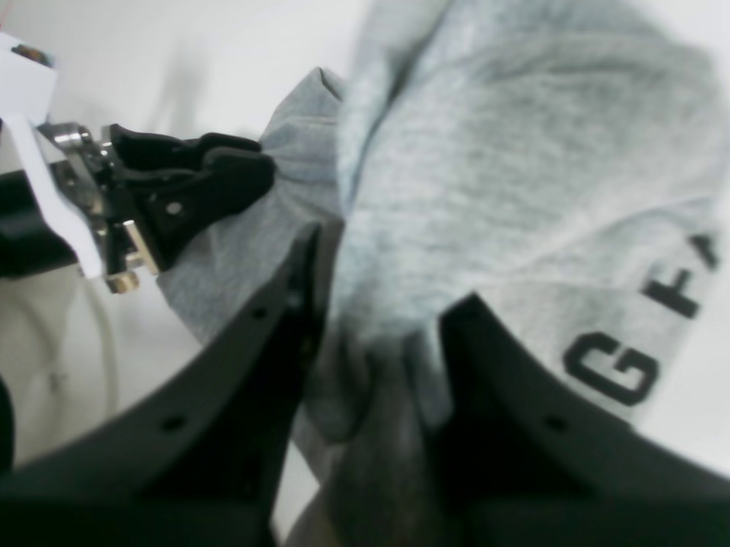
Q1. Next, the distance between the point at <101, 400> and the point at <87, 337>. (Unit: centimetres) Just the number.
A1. 5.1

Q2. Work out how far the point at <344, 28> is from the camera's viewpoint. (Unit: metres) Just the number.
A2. 0.293

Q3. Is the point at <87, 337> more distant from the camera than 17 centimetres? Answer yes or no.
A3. Yes.

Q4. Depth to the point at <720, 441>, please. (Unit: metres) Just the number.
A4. 0.189

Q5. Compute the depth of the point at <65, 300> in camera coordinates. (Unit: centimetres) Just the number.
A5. 34.2

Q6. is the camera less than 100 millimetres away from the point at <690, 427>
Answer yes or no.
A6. No.

